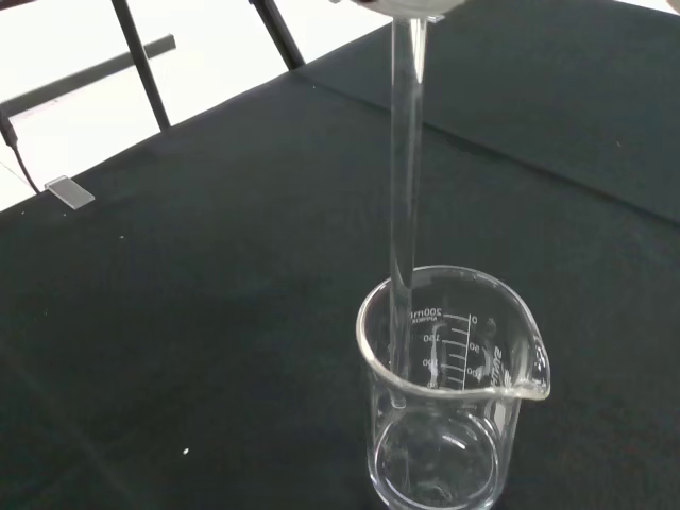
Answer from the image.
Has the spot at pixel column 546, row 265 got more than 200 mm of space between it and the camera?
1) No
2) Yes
2
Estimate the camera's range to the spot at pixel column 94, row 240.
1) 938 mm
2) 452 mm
2
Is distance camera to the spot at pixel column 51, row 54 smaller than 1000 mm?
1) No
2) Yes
1
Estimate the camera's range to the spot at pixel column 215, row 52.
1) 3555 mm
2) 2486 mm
2
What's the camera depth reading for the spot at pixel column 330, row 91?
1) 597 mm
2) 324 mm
1
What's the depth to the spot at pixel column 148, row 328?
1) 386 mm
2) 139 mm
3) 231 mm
1
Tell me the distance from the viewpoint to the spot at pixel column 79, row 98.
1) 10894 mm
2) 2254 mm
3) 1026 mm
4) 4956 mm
2
